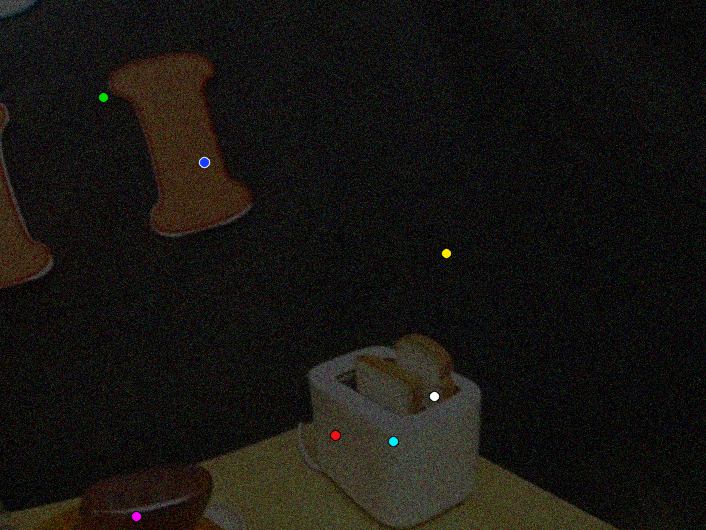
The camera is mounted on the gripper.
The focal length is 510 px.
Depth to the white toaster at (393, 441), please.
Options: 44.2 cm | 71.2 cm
44.2 cm

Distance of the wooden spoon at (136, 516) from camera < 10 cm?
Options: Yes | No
Yes

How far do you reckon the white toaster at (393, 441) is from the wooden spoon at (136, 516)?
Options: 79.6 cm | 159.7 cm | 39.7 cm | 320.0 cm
39.7 cm

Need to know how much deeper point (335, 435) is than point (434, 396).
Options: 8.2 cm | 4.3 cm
8.2 cm

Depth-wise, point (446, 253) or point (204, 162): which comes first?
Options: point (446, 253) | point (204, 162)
point (204, 162)

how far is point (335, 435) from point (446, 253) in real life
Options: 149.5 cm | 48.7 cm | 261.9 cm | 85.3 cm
48.7 cm

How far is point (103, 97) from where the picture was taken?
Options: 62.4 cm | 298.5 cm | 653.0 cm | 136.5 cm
62.4 cm

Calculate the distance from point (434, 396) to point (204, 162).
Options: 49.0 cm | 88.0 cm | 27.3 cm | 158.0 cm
49.0 cm

